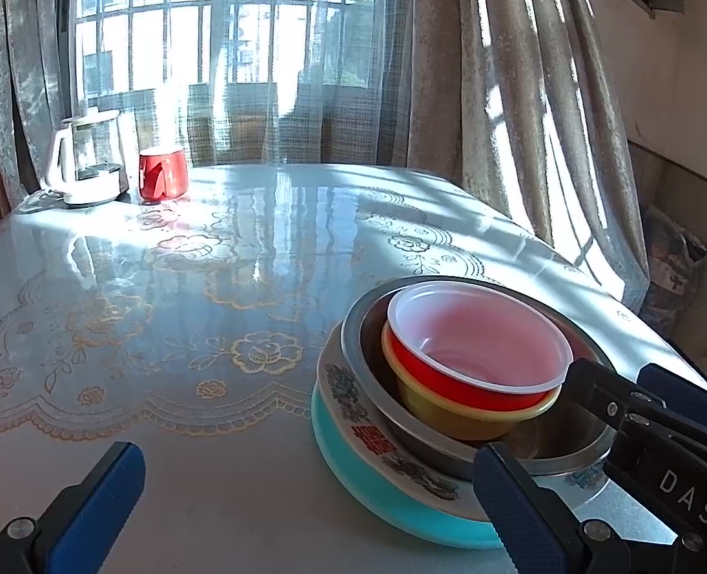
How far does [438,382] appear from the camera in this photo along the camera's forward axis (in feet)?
0.61

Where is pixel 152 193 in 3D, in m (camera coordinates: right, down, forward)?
(-0.333, -0.166, 0.595)

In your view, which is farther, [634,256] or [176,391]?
[634,256]

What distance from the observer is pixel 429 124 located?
106.0cm

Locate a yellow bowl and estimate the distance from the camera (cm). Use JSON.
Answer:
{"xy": [465, 425], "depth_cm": 18.8}

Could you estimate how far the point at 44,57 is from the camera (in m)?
0.70

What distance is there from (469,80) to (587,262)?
0.69 metres

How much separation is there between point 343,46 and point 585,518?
1.24 meters

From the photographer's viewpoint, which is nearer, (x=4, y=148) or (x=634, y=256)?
(x=4, y=148)

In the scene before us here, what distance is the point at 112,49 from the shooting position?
891 mm

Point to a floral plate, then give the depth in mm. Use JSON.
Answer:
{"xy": [354, 409], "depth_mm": 201}

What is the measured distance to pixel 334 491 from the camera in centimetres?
20.4

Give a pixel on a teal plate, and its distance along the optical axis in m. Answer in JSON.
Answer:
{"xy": [374, 495], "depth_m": 0.185}

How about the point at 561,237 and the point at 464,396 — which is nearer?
the point at 464,396

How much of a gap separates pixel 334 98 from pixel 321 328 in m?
0.98

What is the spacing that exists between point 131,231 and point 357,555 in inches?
19.82

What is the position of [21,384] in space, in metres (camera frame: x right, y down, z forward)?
(-0.263, 0.072, 0.228)

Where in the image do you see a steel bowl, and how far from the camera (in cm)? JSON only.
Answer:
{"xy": [362, 329], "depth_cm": 22.3}

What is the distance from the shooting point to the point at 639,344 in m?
0.39

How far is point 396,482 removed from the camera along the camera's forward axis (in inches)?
6.19

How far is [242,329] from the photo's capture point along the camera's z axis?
32.9cm

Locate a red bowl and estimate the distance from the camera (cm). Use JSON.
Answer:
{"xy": [478, 341], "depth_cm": 26.8}

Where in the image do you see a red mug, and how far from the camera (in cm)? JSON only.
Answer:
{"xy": [162, 173], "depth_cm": 57.9}
